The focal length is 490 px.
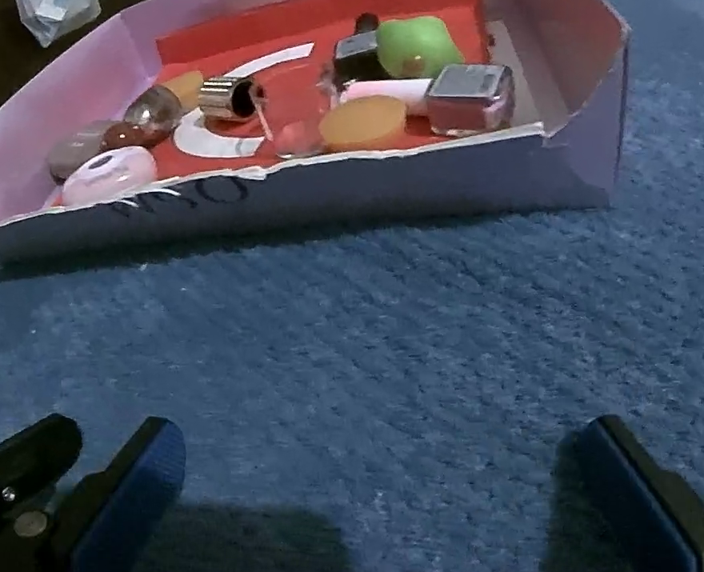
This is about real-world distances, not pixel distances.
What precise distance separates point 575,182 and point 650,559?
0.120 metres

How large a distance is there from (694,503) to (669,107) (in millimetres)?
201

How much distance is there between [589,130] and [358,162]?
0.072m

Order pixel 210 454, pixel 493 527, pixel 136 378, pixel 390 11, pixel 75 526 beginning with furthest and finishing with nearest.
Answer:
pixel 390 11, pixel 136 378, pixel 210 454, pixel 493 527, pixel 75 526

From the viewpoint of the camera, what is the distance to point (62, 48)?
94.5 cm

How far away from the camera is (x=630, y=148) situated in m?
0.176

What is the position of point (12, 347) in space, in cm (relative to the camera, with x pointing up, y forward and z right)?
(-2.8, 18.6, -15.7)

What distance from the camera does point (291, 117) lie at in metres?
0.251

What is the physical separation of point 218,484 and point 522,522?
0.266ft

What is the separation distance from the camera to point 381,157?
144mm

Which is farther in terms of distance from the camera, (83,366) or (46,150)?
(46,150)

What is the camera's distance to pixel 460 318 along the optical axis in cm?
14.3

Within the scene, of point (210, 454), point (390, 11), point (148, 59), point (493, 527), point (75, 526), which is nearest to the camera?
point (75, 526)

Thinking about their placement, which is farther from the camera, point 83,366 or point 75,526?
point 83,366

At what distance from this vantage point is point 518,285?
0.145 meters

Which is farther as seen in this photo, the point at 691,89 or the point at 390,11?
the point at 390,11

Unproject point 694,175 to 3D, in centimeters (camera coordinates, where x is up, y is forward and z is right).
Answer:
(4.4, 15.7, 13.6)

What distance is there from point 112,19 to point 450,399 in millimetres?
377

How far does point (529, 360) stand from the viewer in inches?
5.03

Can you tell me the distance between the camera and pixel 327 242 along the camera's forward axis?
17.7cm

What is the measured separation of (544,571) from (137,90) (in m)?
0.411

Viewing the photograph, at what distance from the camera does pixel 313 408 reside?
13.5cm

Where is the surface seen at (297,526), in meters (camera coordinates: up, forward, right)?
(-0.061, 0.113, -0.014)
